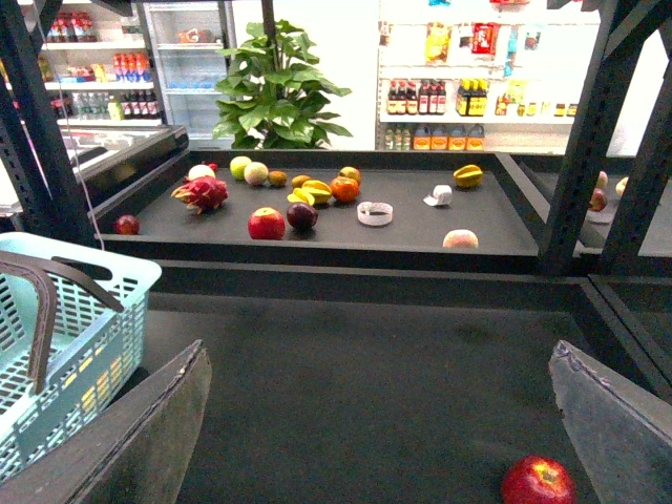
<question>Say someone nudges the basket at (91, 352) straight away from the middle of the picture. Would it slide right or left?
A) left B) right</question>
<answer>A)</answer>
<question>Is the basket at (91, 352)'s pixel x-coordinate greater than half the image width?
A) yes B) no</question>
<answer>B)</answer>
